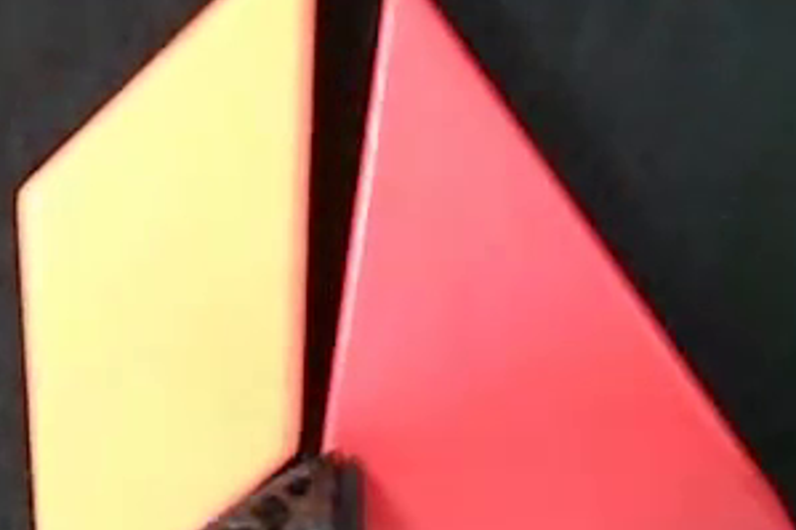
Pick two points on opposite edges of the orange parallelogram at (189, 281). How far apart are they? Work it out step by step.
True size ≈ 2.8 cm
Edges: (19, 276), (304, 286)
Size in pixels = √((304 − 19)² + (286 − 276)²) = 285 px
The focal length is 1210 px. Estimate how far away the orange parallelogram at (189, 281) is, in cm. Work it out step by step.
Depth = focal length × true size ÷ size in pixels = 1210 × 2.8 ÷ 285 = 11.9 cm
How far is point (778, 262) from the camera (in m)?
0.120
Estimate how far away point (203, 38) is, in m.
0.109
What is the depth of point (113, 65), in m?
0.111
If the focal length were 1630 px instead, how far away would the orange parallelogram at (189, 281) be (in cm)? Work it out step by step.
Depth = focal length × true size ÷ size in pixels = 1630 × 2.8 ÷ 285 = 16.0 cm
